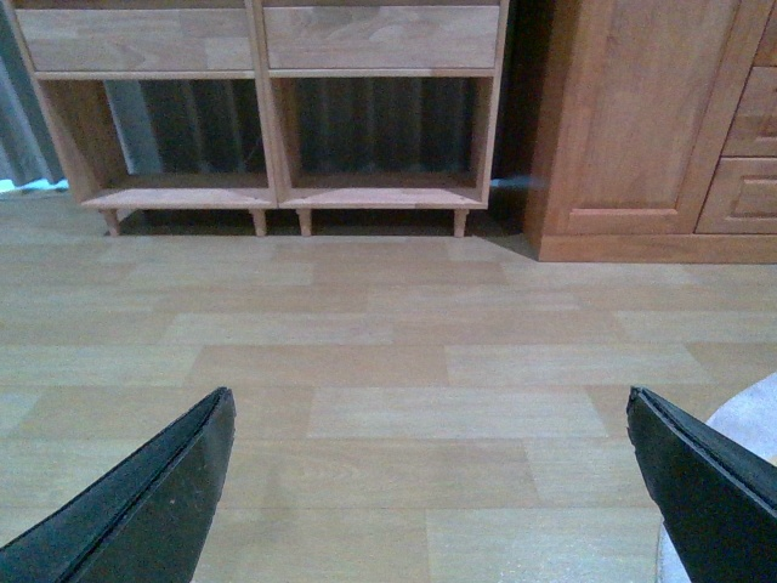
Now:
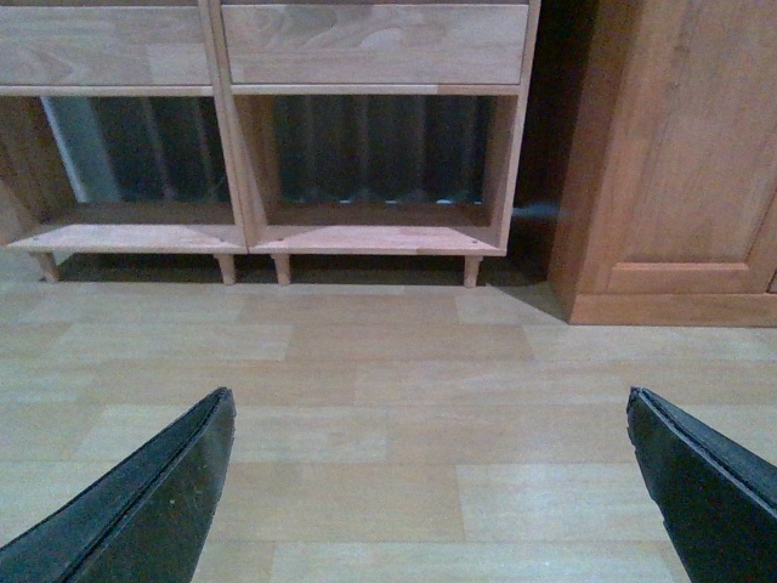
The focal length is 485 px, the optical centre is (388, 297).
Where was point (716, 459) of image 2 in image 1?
on the gripper
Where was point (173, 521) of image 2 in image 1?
on the gripper
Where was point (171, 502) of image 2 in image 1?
on the gripper
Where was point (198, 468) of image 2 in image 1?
on the gripper
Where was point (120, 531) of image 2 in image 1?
on the gripper
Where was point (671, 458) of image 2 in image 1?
on the gripper
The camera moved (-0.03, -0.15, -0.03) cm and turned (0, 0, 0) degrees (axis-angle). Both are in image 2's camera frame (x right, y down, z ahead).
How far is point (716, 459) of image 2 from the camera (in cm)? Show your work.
Same point in image 1: it moves with the camera, so can't triangulate
Depth by eye ≈ 7.7 cm
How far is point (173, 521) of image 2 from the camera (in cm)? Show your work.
Same point in image 1: it moves with the camera, so can't triangulate
Depth by eye ≈ 7.7 cm
